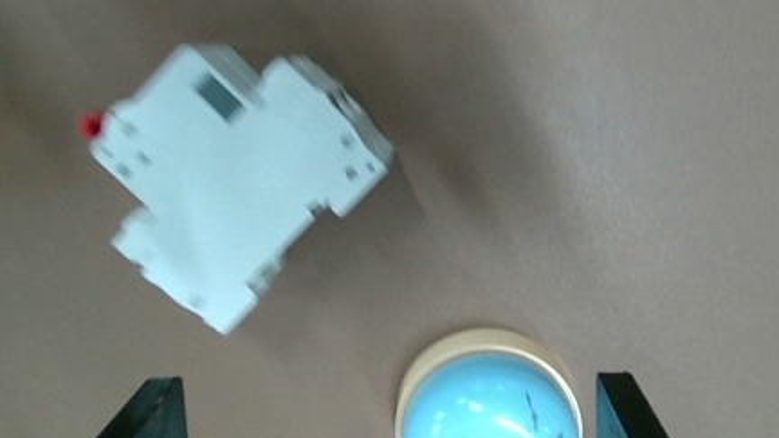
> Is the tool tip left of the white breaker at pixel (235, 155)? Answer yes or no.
no
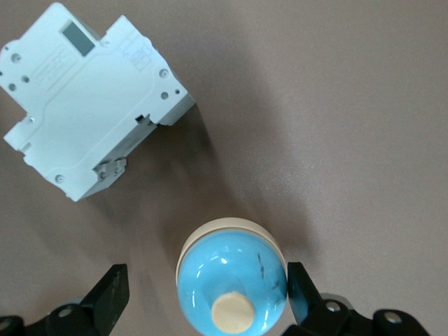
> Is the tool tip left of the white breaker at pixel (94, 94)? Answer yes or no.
no
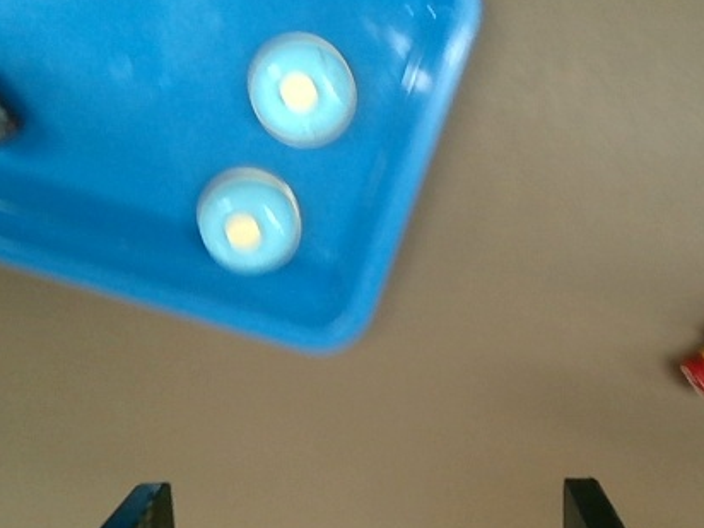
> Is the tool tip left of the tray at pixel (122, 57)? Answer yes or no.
no
